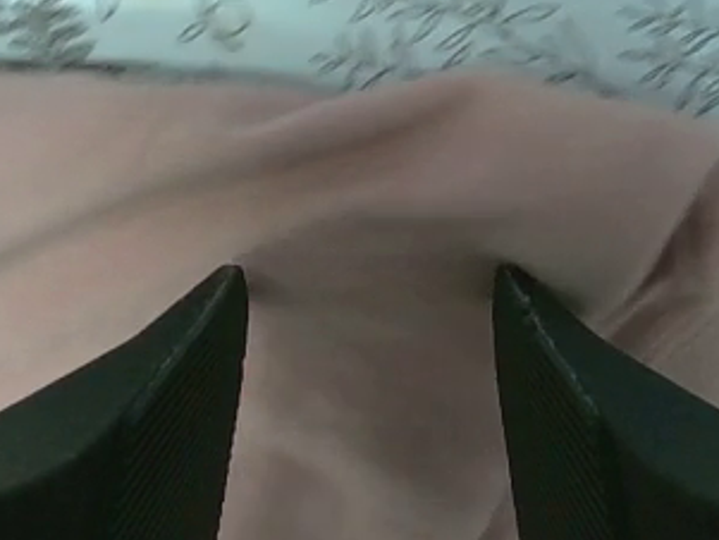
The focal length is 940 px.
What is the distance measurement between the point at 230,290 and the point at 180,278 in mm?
37

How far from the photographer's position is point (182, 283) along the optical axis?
0.547 feet

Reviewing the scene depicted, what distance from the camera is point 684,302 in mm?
146

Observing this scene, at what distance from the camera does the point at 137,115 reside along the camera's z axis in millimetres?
156

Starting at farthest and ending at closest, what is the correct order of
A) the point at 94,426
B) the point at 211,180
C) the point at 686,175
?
1. the point at 211,180
2. the point at 686,175
3. the point at 94,426

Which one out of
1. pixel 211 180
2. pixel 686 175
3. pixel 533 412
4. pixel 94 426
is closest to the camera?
pixel 94 426

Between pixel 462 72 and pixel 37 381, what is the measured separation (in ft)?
0.345

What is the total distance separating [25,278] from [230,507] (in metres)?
0.059

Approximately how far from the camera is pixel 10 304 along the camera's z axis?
0.182m

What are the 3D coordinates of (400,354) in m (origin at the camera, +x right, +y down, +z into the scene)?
(0.007, 0.014, 0.162)

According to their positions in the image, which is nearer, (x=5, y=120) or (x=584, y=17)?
(x=584, y=17)

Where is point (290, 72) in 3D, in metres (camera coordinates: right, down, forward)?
(-0.012, -0.033, 0.156)

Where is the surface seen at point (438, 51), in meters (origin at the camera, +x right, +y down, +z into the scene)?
(0.013, -0.035, 0.149)

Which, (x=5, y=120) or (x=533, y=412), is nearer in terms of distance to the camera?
(x=533, y=412)

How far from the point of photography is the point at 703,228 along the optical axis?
0.463 ft

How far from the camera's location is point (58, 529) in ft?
0.215

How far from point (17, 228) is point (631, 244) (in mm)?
108

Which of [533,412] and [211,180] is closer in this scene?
[533,412]

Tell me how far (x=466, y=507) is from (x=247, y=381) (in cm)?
4.5

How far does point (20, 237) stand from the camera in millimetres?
173

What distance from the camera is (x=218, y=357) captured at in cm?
12.4

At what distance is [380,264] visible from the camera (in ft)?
0.506

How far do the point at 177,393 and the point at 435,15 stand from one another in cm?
7.7
